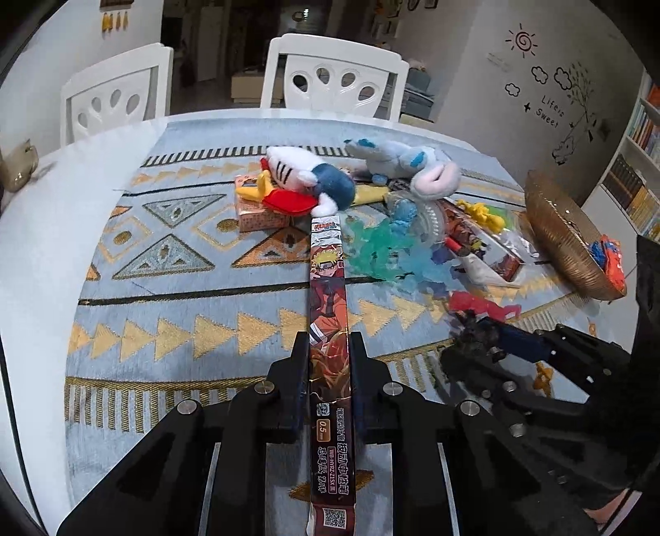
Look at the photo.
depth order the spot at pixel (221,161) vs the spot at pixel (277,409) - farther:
The spot at pixel (221,161)
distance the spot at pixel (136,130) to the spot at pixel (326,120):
33.6 cm
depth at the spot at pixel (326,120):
36.3 cm
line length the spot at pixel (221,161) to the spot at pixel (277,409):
26.5 cm
